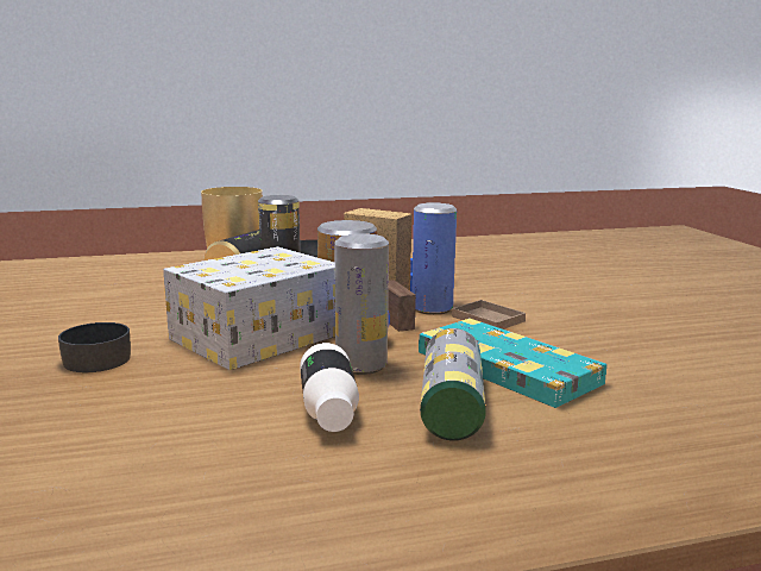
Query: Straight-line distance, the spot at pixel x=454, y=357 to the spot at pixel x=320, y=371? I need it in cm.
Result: 11.6
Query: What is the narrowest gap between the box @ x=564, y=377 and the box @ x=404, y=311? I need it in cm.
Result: 5.6
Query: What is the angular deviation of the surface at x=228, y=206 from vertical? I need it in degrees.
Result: 0
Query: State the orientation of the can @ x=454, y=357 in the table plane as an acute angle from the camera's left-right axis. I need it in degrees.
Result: 84
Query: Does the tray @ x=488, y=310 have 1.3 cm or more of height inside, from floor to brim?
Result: Nope
